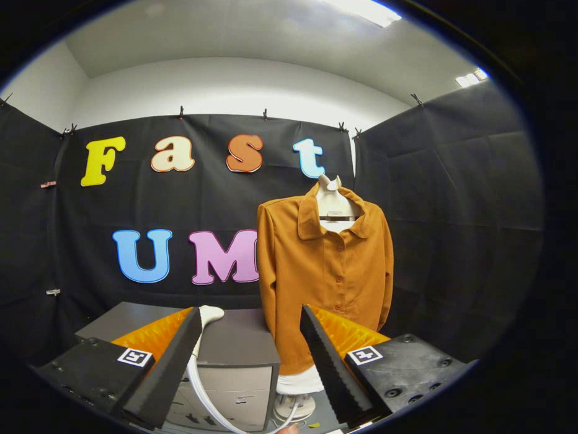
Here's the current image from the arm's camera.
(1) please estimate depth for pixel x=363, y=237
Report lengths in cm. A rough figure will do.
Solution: 56 cm.
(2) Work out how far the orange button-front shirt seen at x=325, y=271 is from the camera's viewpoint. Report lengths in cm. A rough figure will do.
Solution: 53 cm.
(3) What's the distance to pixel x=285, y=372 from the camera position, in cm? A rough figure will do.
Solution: 43 cm.
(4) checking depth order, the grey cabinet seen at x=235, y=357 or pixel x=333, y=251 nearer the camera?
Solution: The grey cabinet seen at x=235, y=357.
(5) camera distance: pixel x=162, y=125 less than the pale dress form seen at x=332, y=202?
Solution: No.
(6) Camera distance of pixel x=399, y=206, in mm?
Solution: 983 mm.
